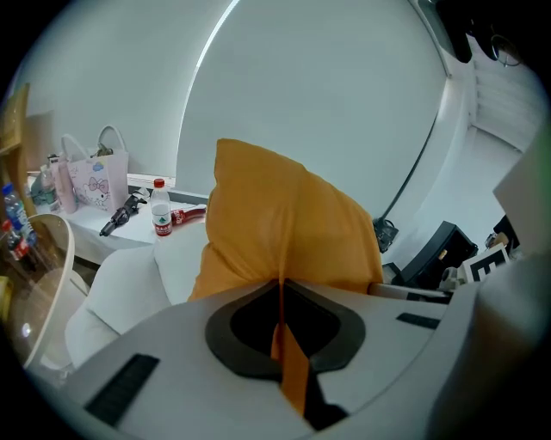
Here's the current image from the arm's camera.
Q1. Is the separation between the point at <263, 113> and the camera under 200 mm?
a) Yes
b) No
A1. b

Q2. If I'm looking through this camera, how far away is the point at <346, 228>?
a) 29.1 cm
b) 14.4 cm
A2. b

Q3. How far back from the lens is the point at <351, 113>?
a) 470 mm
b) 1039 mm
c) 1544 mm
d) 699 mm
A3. a

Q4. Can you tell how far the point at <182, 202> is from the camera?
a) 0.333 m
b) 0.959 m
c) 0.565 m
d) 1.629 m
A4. c

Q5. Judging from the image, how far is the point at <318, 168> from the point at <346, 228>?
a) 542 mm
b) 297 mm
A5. a

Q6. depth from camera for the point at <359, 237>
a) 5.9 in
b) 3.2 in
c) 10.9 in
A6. a

